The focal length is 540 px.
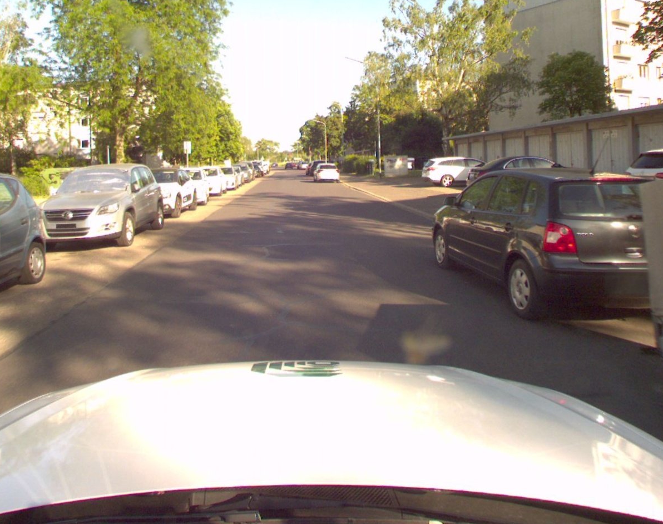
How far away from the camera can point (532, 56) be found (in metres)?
45.3

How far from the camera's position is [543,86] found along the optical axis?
37.4 metres

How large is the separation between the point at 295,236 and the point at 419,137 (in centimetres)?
5052

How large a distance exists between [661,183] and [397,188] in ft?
81.1

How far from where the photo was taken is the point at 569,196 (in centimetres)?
533

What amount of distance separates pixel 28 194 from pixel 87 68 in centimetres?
3311

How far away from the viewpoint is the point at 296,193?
25633 mm

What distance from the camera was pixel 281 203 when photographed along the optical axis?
64.2 ft

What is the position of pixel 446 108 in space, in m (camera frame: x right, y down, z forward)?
(8.62, -11.49, 40.39)

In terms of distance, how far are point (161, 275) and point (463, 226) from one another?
4.09 m

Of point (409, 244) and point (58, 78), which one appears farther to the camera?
point (58, 78)

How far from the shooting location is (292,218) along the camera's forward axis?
14700mm

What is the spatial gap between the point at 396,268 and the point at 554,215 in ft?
9.82

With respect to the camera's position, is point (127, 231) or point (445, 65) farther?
point (445, 65)

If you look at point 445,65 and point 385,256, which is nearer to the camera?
point 385,256

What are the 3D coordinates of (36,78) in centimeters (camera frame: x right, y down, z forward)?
(-2078, -1248, 3462)

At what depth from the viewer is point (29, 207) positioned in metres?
7.21

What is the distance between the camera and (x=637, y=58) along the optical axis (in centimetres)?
4320

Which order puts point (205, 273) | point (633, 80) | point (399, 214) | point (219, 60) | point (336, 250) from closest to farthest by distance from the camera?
point (205, 273), point (336, 250), point (399, 214), point (219, 60), point (633, 80)

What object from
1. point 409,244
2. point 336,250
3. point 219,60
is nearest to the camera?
point 336,250

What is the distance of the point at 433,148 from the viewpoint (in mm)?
60448

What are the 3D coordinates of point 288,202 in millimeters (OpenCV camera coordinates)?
(-1685, -2192, 20101)

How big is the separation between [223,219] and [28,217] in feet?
25.4
